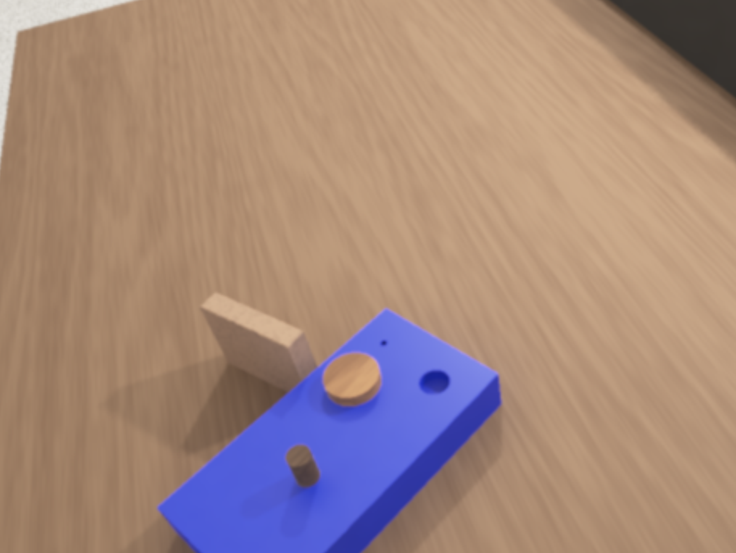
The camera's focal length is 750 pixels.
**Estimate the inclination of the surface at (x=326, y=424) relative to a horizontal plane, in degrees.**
about 0°

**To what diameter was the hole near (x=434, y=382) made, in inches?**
about 0.9 inches

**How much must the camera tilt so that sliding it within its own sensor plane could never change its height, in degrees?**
about 48°

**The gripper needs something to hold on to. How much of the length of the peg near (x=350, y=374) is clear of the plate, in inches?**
about 0.4 inches

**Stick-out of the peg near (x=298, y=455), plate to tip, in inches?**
about 1.0 inches

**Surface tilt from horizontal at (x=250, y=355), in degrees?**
about 90°

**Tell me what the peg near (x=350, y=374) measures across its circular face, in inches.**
about 1.6 inches

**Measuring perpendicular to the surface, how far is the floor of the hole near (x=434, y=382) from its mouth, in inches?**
about 0.4 inches

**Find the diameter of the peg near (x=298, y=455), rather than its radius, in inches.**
about 0.6 inches

